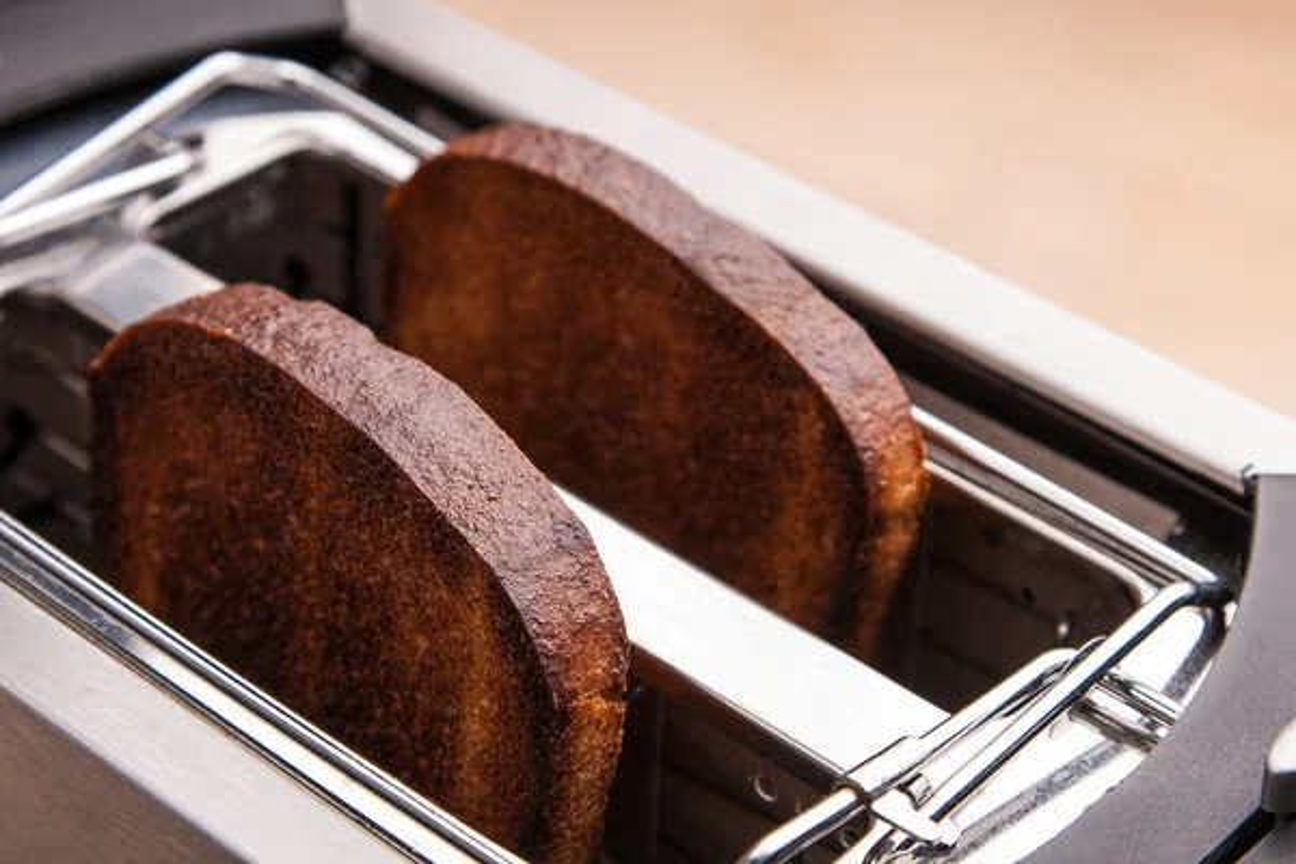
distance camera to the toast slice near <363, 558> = 0.423m.
